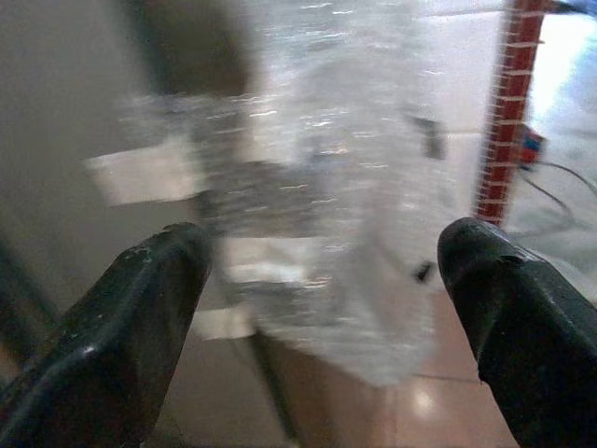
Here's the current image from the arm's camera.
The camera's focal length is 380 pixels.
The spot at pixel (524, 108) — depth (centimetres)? Its depth is about 75.4cm.
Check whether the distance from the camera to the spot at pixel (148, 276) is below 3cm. No.
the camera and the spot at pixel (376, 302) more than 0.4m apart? No.
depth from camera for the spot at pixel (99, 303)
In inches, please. The camera is 2.5in from the spot at pixel (99, 303).
